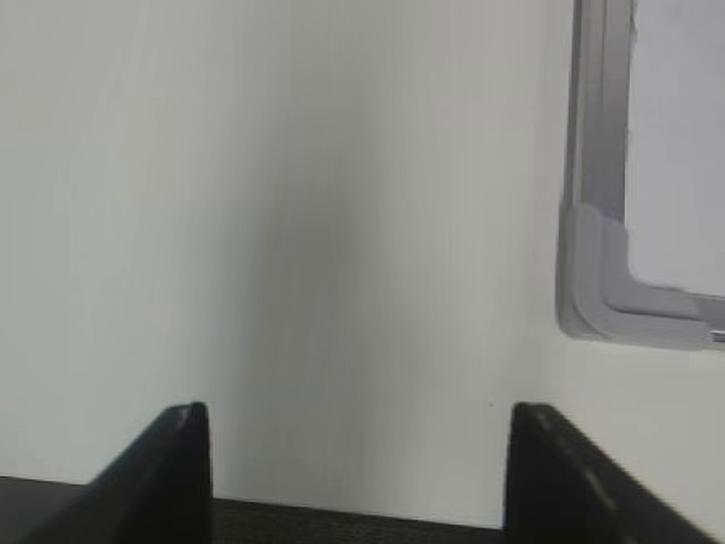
Prompt: How far away does point (378, 470) sit from the point where this was shot? (Unit: mm)
Response: approx. 294 mm

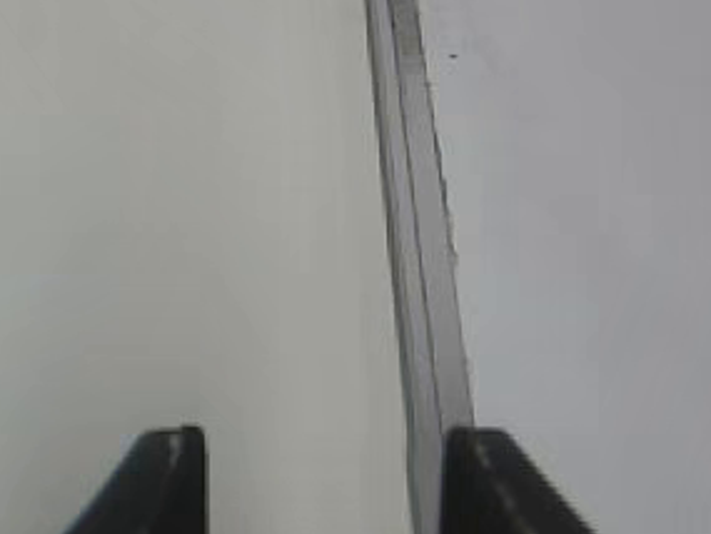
Prompt: How far away does point (457, 532) sit from the point where this was shot? (Unit: mm)
Response: approx. 107 mm

